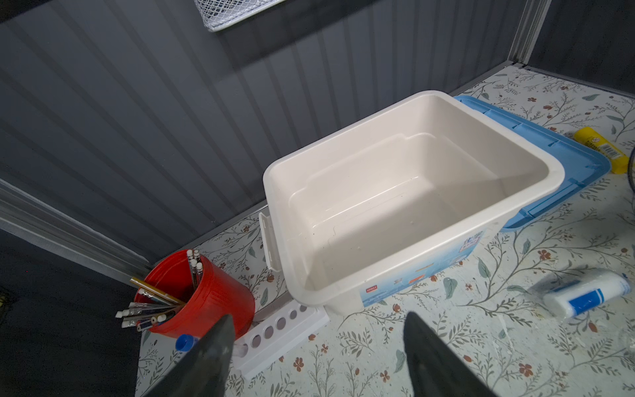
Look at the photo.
To find the blue cap at pixel (186, 341) in a copy of this photo flipped top-to-bottom, should you look on the left or right?
left
Which direction in the camera image, left or right, would you advise sending the gripper so it ends up farther from the blue cap at pixel (186, 341)?
right
